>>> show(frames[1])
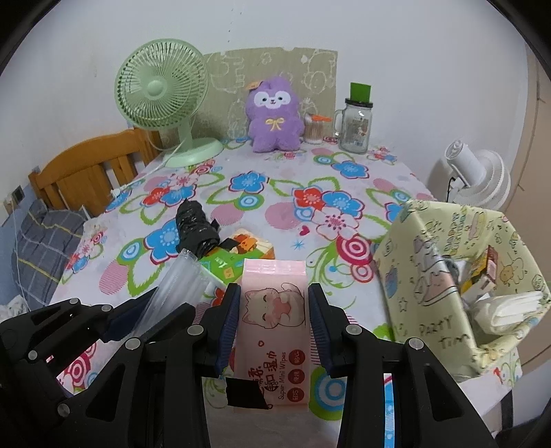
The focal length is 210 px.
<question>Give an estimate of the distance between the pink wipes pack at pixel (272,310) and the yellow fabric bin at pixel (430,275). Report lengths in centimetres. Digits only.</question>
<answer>11.4</answer>
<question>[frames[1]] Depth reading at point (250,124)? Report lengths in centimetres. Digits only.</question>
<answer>47.6</answer>
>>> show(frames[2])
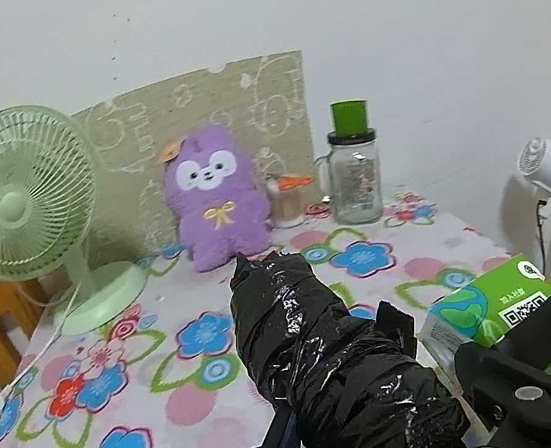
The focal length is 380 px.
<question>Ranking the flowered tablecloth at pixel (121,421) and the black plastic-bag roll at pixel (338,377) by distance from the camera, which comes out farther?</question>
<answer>flowered tablecloth</answer>
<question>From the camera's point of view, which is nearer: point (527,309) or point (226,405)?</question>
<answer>point (527,309)</answer>
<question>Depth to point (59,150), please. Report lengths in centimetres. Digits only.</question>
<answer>38.9</answer>
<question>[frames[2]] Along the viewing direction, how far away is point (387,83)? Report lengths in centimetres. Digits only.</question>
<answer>65.1</answer>
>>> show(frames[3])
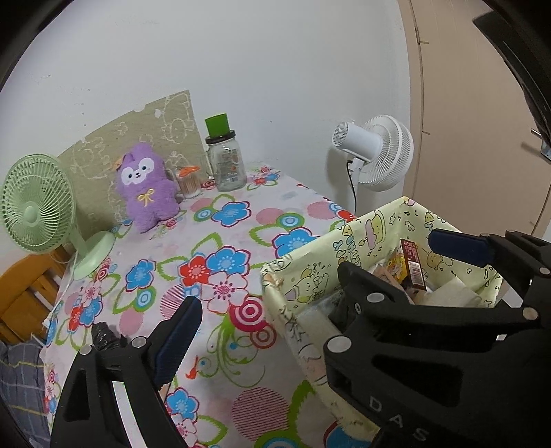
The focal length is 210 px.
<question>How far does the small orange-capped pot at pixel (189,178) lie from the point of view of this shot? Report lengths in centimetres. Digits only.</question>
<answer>48.7</answer>
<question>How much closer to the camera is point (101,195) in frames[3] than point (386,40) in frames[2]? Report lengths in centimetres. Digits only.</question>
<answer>18.5</answer>
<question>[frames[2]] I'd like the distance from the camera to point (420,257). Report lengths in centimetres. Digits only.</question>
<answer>45.5</answer>
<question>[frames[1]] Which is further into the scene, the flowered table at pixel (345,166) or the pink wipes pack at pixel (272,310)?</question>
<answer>flowered table</answer>
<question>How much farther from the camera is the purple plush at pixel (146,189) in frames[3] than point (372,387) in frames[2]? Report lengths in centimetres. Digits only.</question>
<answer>32.0</answer>
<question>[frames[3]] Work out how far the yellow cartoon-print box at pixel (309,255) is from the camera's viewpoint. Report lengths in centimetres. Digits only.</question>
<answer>17.7</answer>
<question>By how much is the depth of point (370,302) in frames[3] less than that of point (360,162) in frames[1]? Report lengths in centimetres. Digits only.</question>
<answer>37.9</answer>
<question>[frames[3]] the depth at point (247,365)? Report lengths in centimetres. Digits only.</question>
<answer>19.6</answer>
